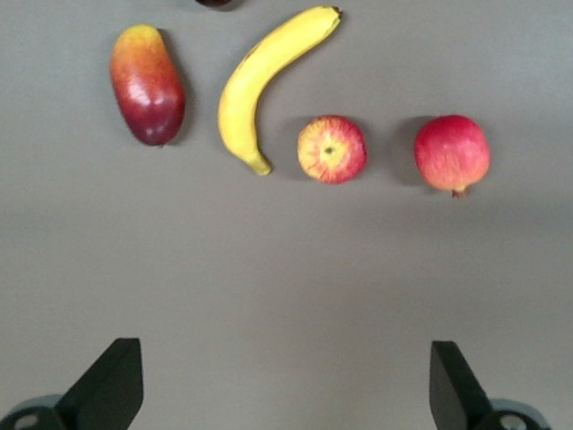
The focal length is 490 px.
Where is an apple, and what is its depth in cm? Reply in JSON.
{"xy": [333, 157], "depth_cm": 48.6}
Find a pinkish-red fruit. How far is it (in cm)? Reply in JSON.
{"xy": [452, 151], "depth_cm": 48.0}
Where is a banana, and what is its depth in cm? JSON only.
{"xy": [314, 24], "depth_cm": 49.1}
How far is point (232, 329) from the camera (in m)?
0.592
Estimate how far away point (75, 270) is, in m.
0.574
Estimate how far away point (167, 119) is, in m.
0.497
